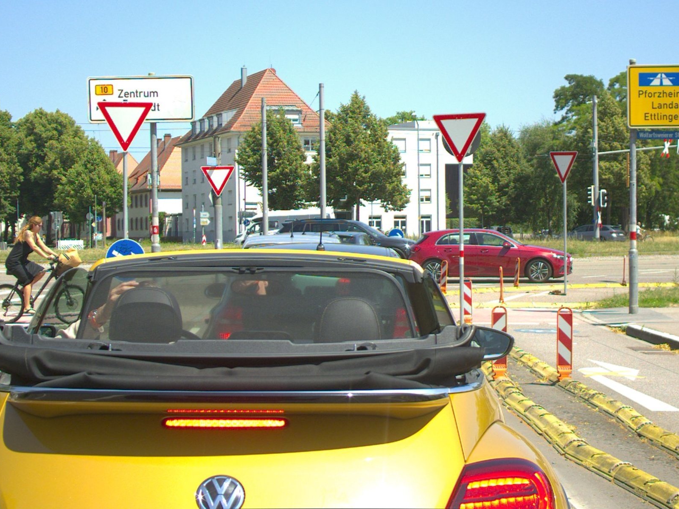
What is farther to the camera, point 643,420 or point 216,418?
point 643,420

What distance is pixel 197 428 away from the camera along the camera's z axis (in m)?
3.34

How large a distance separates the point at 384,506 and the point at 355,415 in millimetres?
311

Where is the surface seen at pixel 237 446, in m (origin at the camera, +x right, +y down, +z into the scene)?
(-0.25, 0.46, 3.52)

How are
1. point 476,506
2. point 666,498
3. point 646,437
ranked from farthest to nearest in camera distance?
point 646,437 > point 666,498 > point 476,506

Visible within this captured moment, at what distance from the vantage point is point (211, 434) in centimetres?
344

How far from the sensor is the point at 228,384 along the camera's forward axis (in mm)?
3768

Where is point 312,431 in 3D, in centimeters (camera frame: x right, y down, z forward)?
(-6, 41, 339)

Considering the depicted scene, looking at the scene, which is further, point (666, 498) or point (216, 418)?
point (666, 498)

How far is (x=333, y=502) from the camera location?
3.33 m

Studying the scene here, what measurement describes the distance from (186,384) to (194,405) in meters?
0.24

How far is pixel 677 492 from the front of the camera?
797cm

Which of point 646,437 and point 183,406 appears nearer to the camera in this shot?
point 183,406

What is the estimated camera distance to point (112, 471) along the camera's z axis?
11.2 feet

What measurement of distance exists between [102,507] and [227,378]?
56cm

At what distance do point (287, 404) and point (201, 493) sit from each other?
0.39m

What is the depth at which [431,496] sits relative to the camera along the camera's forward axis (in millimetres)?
3417

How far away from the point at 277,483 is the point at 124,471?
361mm

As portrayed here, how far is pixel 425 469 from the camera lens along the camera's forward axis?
3.44m

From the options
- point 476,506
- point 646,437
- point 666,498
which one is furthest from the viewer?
point 646,437

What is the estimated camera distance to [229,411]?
11.9 ft

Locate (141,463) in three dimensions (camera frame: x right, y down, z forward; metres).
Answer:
(-0.47, 0.49, 3.43)

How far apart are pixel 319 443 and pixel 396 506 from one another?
0.79ft
